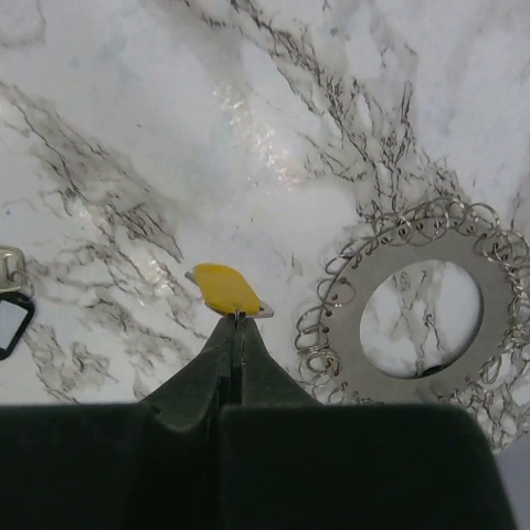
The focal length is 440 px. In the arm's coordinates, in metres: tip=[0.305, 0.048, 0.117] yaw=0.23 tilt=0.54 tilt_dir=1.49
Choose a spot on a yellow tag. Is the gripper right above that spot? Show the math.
Yellow tag: pixel (226, 292)
Going straight down, the gripper lands at: (233, 308)
Offset right in the image ≈ -0.002 m
Offset up in the image ≈ 0.006 m
Image right, in the arm's axes = (cos(yaw), sin(yaw)) = (cos(0.23), sin(0.23)) = (0.974, 0.228)
Image up, in the arm's axes = (-sin(yaw), cos(yaw)) = (-0.228, 0.974)
Move = offset right × image right + offset up × image up = -0.002 × (0.974, 0.228) + 0.006 × (-0.228, 0.974) = (-0.003, 0.005) m
New position = tip + move = (0.305, 0.048) + (-0.003, 0.005) = (0.302, 0.053) m
Length of the move = √((-0.003)² + 0.005²) = 0.006 m
Lined up (within 0.02 m)? 0.006 < 0.02, so yes
